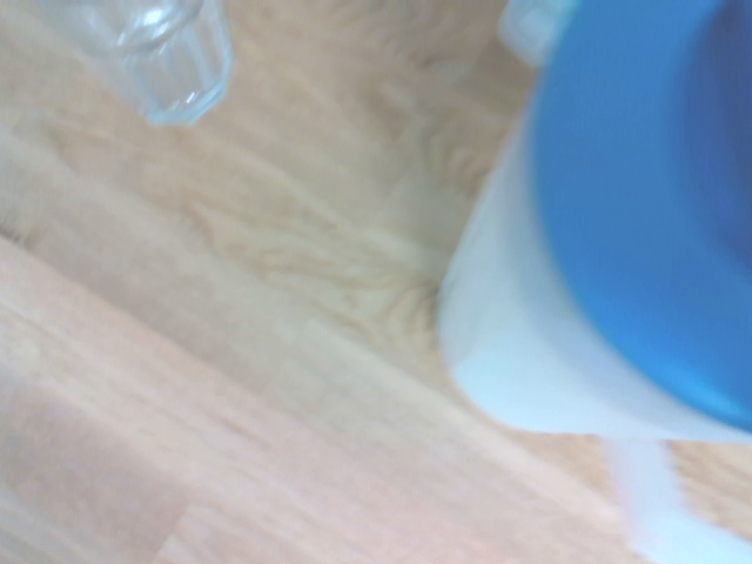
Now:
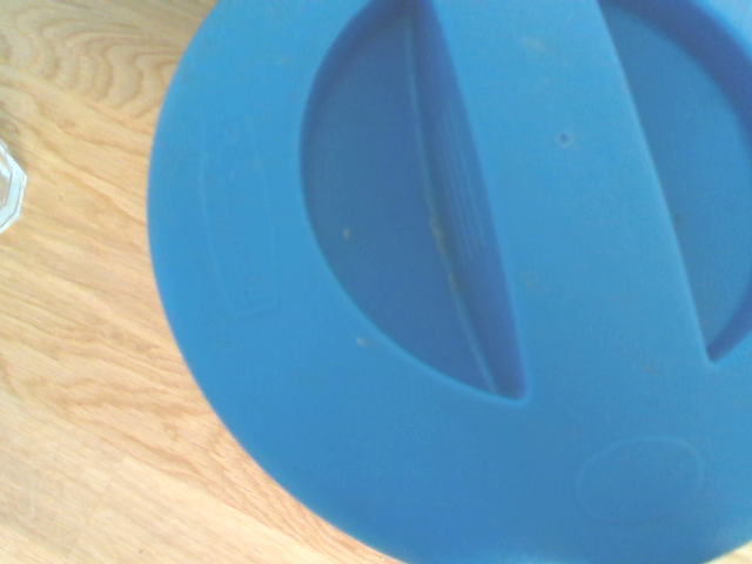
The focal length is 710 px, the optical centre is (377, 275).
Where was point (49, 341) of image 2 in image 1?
[247, 213]
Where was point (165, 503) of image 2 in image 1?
[342, 360]
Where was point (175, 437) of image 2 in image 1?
[353, 307]
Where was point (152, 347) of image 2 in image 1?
[334, 226]
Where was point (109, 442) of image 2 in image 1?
[297, 305]
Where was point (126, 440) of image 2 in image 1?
[311, 304]
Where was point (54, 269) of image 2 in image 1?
[252, 150]
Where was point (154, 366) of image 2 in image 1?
[336, 244]
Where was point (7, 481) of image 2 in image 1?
[210, 328]
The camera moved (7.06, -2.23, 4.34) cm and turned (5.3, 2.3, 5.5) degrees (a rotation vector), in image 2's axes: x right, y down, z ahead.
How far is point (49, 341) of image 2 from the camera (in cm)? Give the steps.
Match in image 1: (247, 213)
Lens distortion: small
Without the rotation = (247, 213) rotated by (-5.3, -2.3, -5.5) degrees = (216, 293)
Parallax in x = 216 − 49 = 167 px
Pixels from centre = 216 − 377 = -161 px
Depth = (focal length × move right − pixels from centre × move ahead) / parallax = (710 × 7.06 − (-161) × 4.34) / 167 = (5012.6 − (-698.74)) / 167 = 5711.34 / 167 = 34.2 cm
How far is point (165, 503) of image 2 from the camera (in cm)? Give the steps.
Match in image 1: (342, 360)
Lens distortion: small
Without the rotation = (342, 360) rotated by (-5.3, -2.3, -5.5) degrees = (324, 432)
Parallax in x = 324 − 165 = 159 px
Pixels from centre = 324 − 377 = -53 px
Depth = (focal length × move right − pixels from centre × move ahead) / parallax = (710 × 7.06 − (-53) × 4.34) / 159 = (5012.6 − (-230.02)) / 159 = 5242.62 / 159 = 33.0 cm
